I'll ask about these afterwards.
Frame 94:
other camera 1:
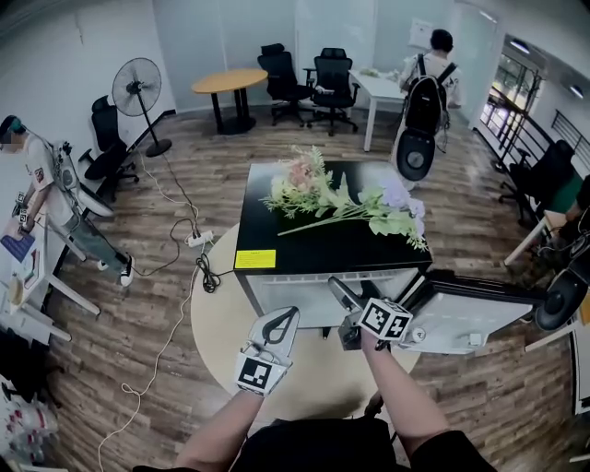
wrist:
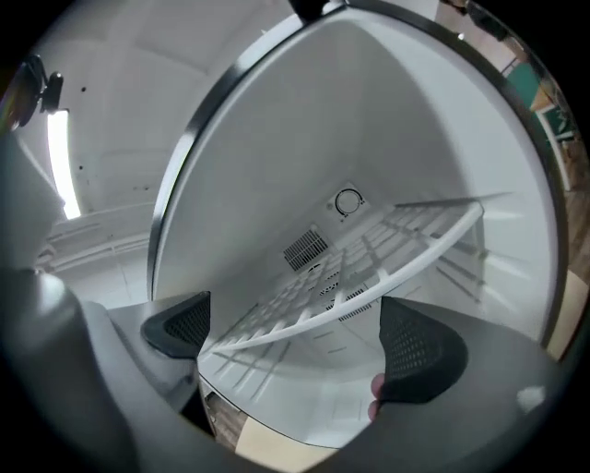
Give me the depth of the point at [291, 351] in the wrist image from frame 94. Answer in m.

0.285 m from the camera.

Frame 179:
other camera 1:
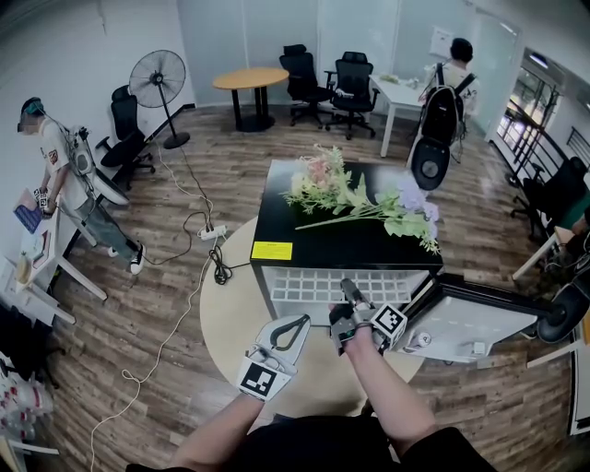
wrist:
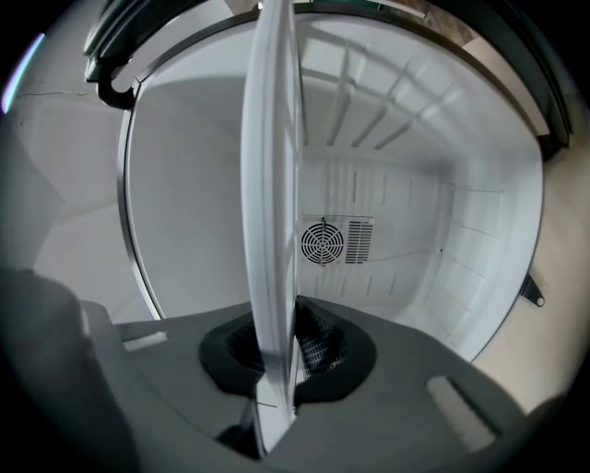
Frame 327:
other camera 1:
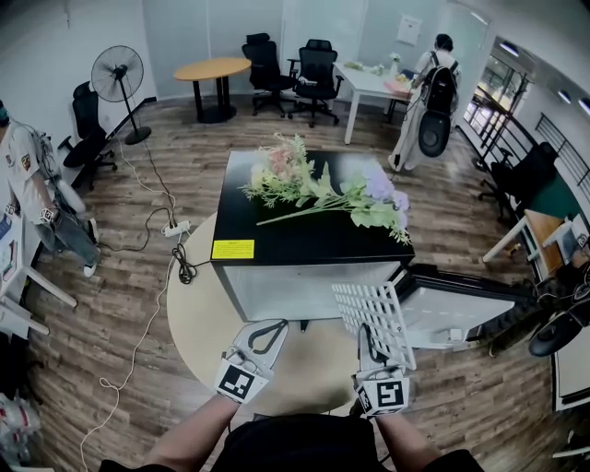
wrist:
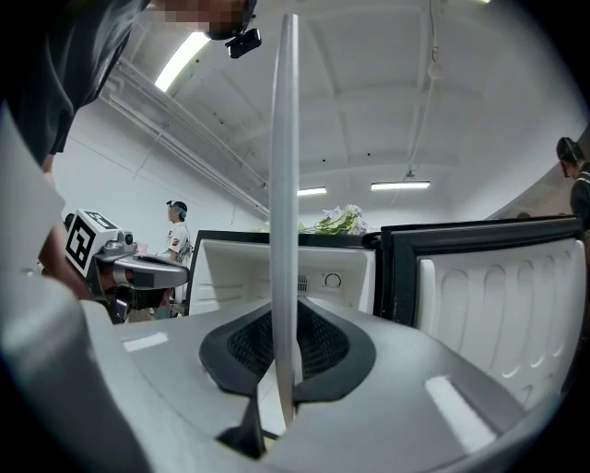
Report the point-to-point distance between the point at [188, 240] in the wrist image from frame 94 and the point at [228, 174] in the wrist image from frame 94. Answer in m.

The distance is about 0.068 m.

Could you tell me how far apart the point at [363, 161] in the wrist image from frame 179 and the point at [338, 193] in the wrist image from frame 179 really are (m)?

That's roughly 0.078 m.

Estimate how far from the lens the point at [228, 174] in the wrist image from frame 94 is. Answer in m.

The depth is 0.078 m.

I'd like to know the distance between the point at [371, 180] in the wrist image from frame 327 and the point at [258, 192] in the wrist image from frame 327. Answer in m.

That's roughly 3.613 m.

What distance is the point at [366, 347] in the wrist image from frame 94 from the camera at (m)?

The depth is 0.256 m.

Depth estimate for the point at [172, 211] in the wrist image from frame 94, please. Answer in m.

Roughly 0.070 m from the viewpoint.

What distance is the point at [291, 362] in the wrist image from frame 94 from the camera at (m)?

Roughly 0.263 m.

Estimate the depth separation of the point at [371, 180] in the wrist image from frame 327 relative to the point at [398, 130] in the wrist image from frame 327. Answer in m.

Depth difference is 1.579 m.

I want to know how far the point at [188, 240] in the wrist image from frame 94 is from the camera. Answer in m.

The depth is 0.100 m.

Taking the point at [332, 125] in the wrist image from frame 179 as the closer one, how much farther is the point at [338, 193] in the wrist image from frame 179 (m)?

0.104 m, approximately.

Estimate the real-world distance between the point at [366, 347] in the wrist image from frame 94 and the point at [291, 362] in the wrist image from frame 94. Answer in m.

It's about 0.182 m.

